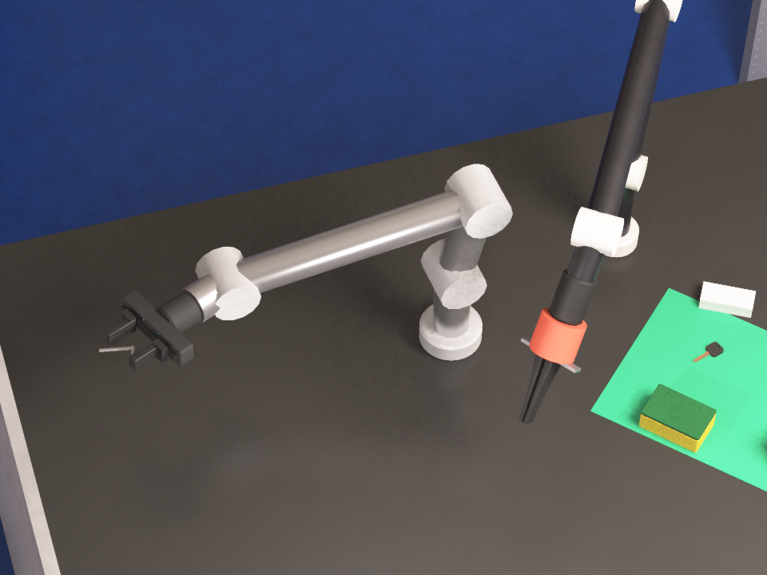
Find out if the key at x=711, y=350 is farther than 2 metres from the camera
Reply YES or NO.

YES

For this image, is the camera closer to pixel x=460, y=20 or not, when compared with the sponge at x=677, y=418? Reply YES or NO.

NO

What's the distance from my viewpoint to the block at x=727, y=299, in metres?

approx. 4.13 metres

